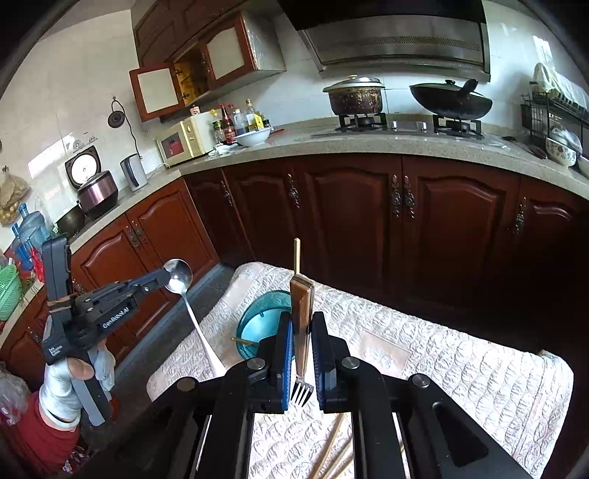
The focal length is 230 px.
As far as I can tell, the surface at [434, 160] is 20 inches from the camera.
Relative to the camera, the surface at [157, 112] sits at a depth of 40 inches.
The range from the camera to the surface at [202, 199] is 48 inches.
The distance from the camera to the surface at [411, 275] comes out to 32 inches.
